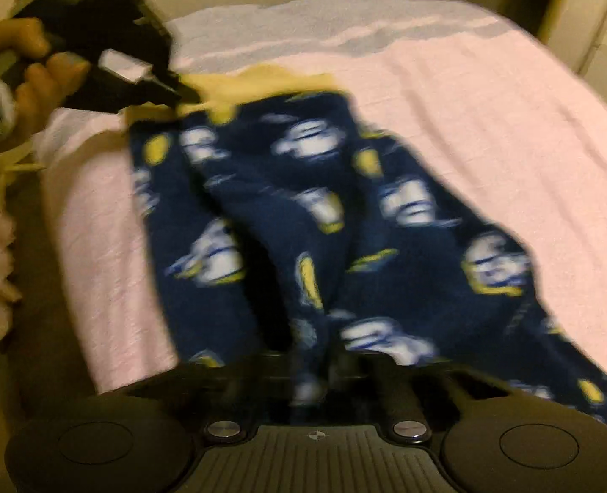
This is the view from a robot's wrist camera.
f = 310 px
> What depth does the camera see the point at (x=120, y=95) at?
23.6 cm
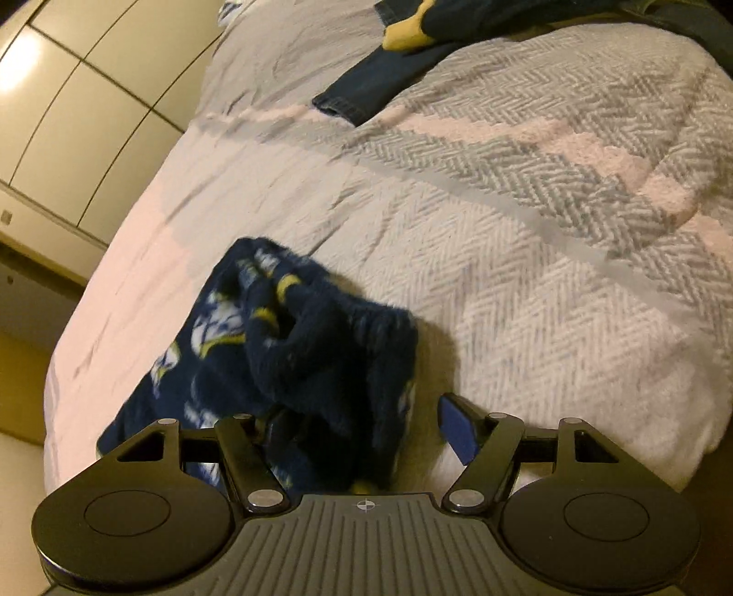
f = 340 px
> What depth does the camera see the point at (x=284, y=198) at?
33.3 cm
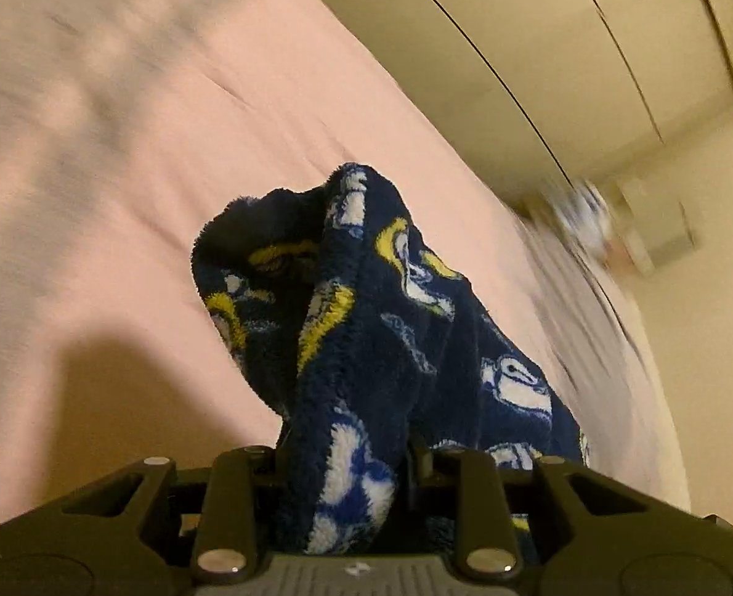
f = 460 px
> What depth does the camera see the point at (x=247, y=531) at?
6.7 cm
